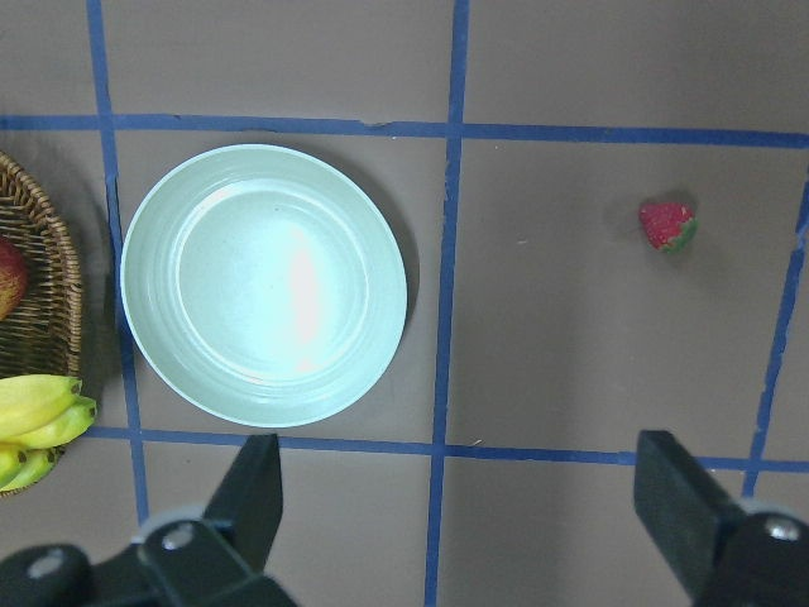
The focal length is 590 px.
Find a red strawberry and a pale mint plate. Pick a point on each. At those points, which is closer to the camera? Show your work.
Red strawberry: pixel (670, 221), depth ≈ 37.3 cm
Pale mint plate: pixel (266, 291), depth ≈ 41.9 cm
Comparison: 37.3 < 41.9
Answer: red strawberry
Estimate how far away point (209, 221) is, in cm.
40.6
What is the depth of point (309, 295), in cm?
41.8
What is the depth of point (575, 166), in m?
0.393
